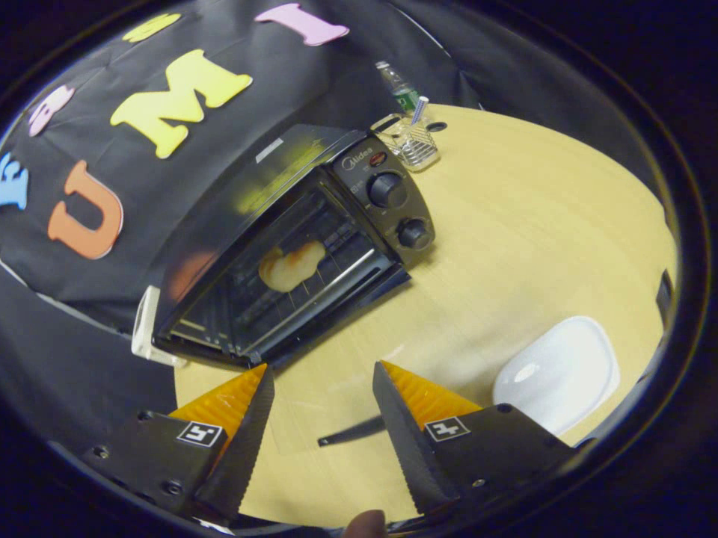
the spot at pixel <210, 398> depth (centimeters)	8.2
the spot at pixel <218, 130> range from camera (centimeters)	46.0
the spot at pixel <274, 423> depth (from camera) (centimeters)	25.1
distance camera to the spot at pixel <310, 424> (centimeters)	23.3
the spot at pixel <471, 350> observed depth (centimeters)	21.0
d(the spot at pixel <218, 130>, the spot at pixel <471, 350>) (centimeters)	75.0
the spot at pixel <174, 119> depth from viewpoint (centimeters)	37.5
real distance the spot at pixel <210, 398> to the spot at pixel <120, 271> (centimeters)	75.3
